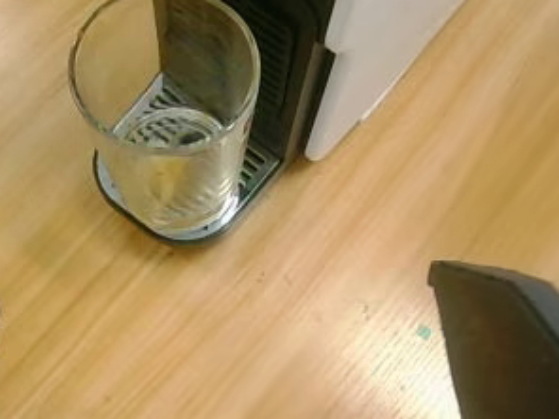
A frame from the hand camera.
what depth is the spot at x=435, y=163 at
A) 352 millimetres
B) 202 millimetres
A
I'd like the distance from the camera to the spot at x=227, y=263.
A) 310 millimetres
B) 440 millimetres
A
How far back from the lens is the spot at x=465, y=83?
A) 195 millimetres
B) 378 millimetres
B
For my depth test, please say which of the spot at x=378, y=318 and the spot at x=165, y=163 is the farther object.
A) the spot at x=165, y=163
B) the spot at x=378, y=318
B
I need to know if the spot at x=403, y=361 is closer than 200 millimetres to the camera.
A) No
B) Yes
A
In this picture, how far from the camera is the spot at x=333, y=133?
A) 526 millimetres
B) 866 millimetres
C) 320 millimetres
C
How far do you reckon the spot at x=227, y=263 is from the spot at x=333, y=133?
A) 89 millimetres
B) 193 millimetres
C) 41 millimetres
A
